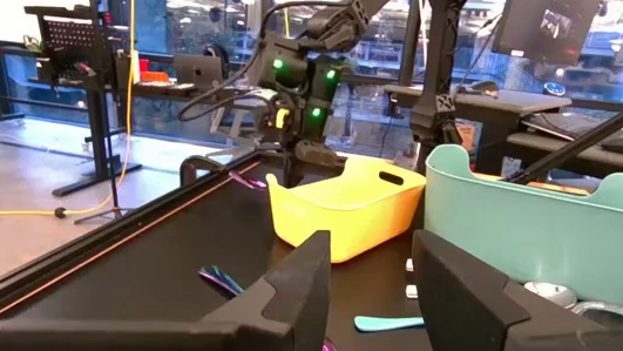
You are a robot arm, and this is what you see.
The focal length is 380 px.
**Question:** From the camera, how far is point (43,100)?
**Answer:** 392.9 cm

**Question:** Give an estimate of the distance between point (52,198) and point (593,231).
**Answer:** 299.8 cm

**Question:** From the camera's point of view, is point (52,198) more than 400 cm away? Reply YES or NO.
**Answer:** NO

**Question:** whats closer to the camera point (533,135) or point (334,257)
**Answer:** Point (334,257)

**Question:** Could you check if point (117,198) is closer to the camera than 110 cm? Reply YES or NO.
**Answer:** NO

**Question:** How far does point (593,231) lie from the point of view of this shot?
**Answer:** 36.4 cm

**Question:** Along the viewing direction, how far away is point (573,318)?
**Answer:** 5.8 cm

